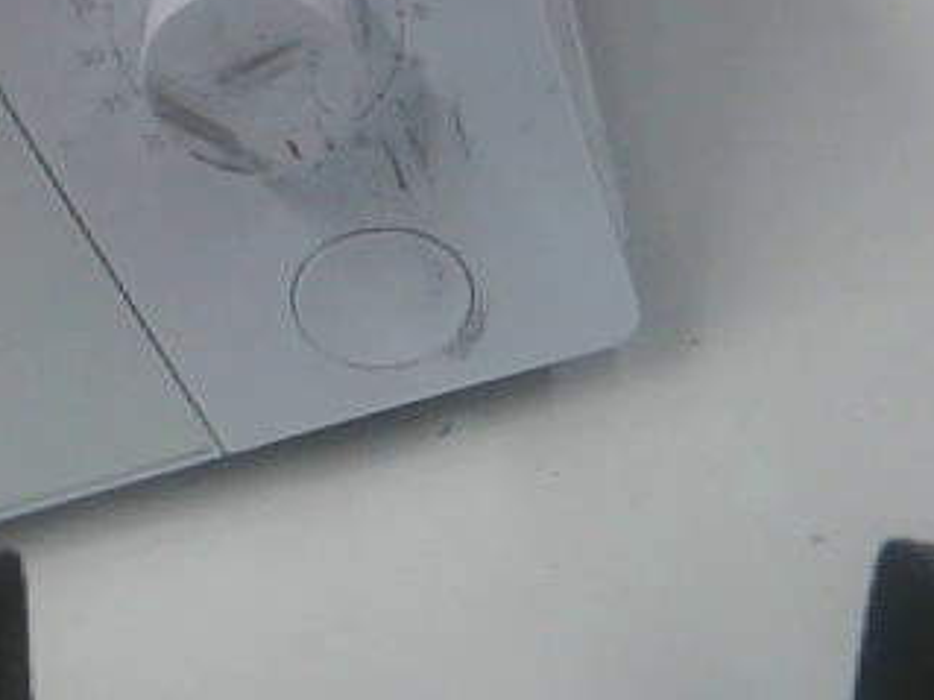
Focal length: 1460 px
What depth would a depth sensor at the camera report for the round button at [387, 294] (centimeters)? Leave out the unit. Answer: 28
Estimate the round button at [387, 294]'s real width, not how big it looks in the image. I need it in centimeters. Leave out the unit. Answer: 4
